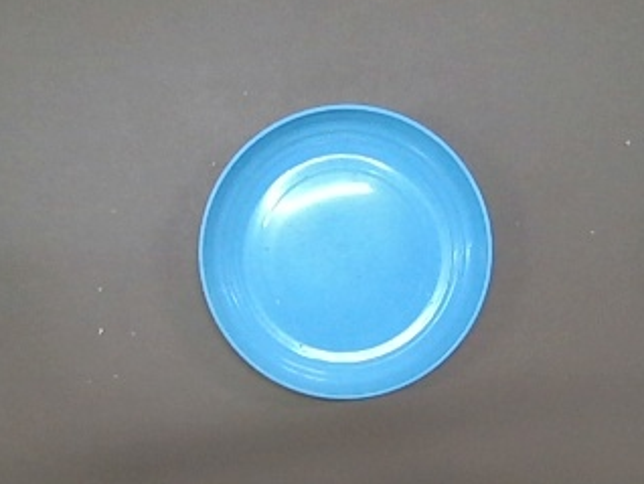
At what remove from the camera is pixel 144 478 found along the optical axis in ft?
1.79

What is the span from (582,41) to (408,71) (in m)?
0.12

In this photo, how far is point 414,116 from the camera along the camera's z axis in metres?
0.56

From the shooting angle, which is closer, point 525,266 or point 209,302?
point 209,302

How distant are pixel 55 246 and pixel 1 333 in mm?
74

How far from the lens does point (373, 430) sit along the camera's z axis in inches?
21.96

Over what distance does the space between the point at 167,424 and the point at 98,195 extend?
0.17 meters

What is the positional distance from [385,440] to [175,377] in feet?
0.52

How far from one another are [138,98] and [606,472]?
1.407 feet

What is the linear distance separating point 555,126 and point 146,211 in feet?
0.96

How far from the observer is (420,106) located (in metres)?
0.56

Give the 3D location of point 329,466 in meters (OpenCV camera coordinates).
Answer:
(0.005, 0.163, 0.555)

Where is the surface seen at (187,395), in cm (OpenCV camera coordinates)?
(-9.6, 11.0, 55.0)

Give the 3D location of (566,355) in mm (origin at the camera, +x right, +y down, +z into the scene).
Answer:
(175, 82, 568)

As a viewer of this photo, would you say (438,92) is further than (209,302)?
Yes

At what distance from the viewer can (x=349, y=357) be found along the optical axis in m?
0.55

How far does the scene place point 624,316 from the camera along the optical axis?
571mm

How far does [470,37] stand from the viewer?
0.57m

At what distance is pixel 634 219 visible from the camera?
0.57 meters

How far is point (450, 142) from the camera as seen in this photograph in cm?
56.5
